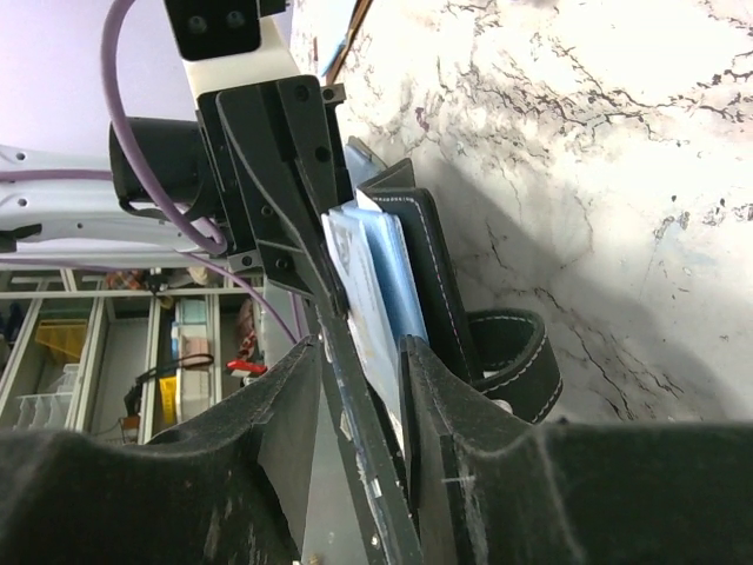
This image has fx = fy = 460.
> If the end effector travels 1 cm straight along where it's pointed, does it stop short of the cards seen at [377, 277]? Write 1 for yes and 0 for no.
1
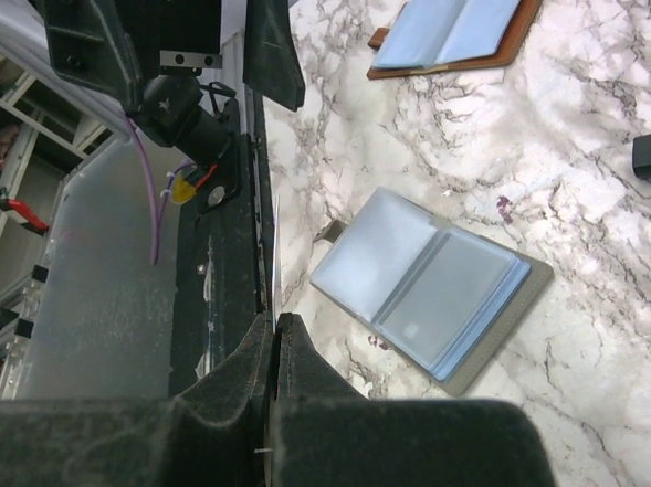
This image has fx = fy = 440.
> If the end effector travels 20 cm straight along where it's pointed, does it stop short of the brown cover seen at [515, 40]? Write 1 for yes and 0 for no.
1
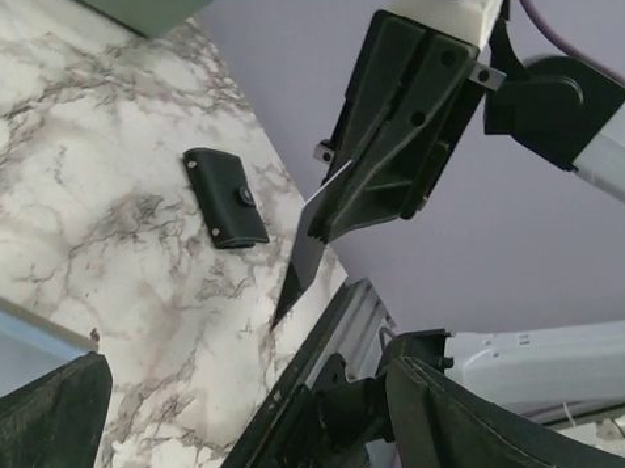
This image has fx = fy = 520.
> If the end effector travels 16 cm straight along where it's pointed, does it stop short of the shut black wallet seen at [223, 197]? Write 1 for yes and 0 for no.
1
